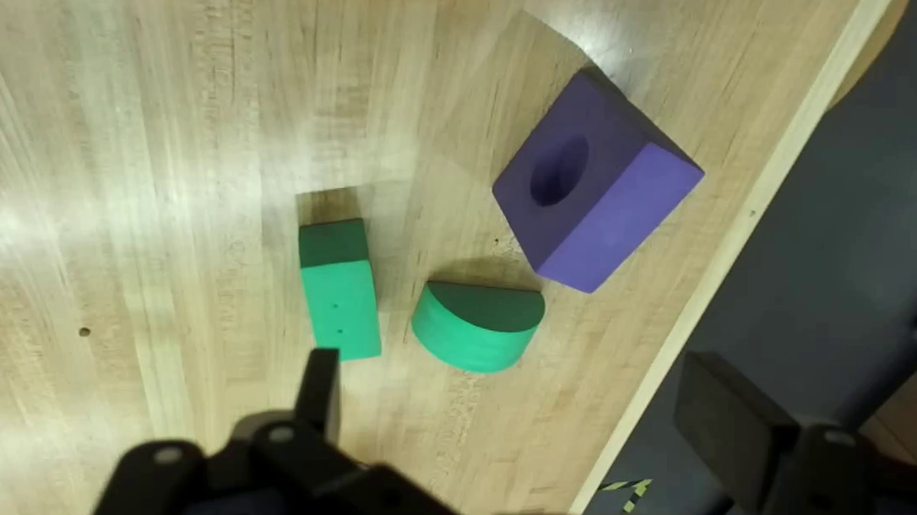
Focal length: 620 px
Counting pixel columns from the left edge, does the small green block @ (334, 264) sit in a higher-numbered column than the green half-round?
no
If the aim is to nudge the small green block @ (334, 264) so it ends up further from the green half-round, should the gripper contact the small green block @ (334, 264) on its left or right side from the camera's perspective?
right
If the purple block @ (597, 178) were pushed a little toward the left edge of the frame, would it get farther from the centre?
no
